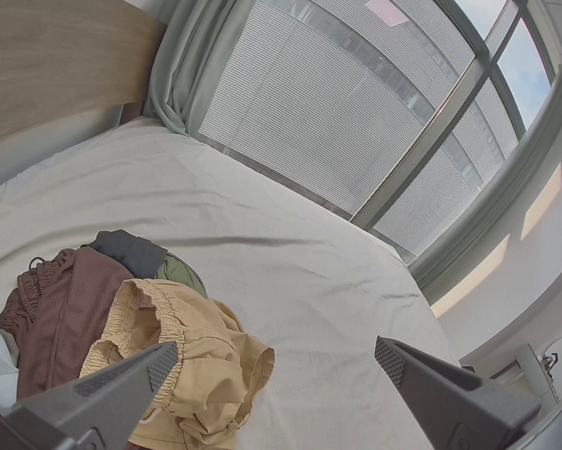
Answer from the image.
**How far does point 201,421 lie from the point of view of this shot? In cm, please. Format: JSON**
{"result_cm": 20}

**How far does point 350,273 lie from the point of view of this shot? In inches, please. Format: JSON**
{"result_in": 34}

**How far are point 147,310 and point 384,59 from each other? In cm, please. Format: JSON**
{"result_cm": 159}

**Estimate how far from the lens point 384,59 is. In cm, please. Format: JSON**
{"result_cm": 103}

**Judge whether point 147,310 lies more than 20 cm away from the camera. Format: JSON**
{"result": true}

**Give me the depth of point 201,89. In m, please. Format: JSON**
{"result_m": 0.91}

